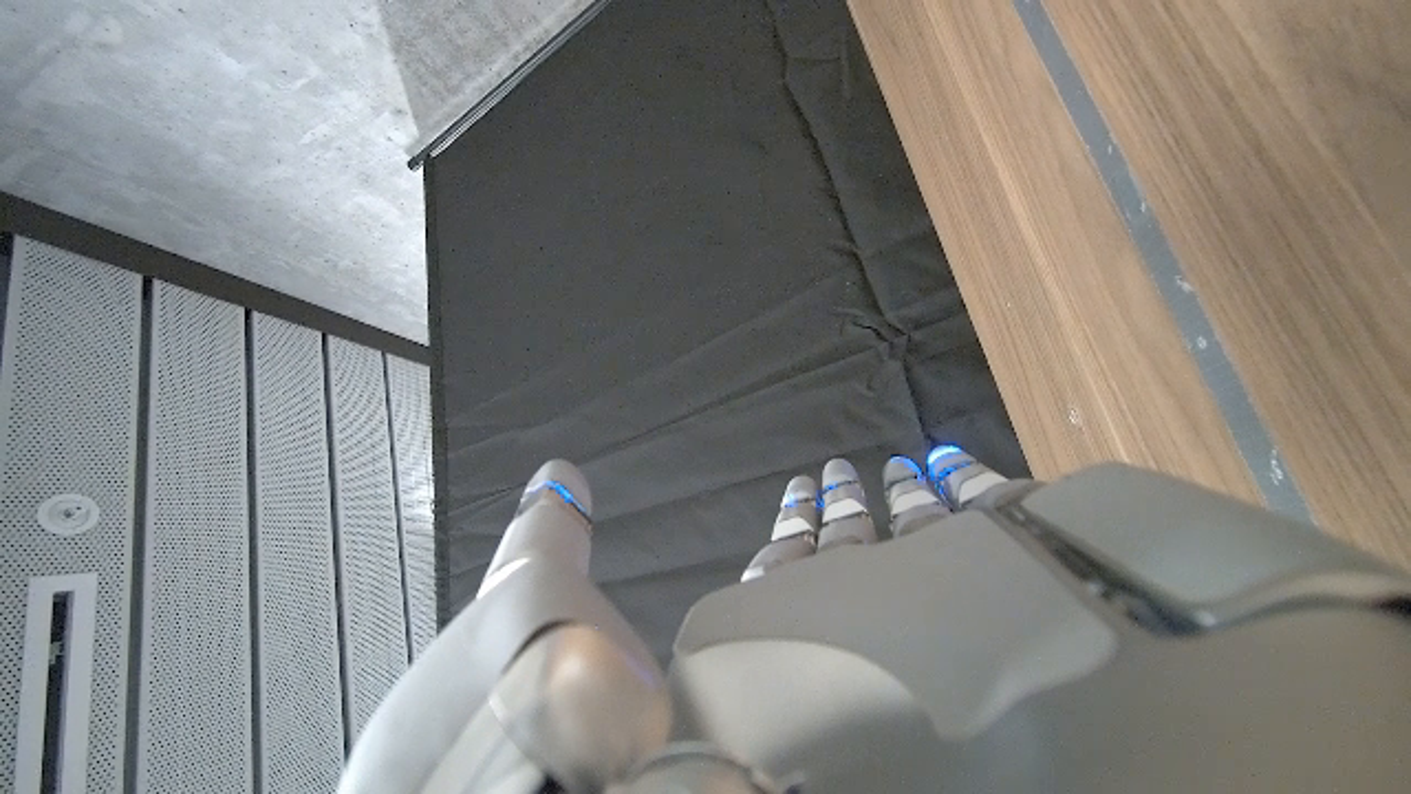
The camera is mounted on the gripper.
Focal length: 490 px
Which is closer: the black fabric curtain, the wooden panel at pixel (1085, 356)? The wooden panel
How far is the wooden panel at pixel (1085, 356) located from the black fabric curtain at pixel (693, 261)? Approx. 53.4 cm
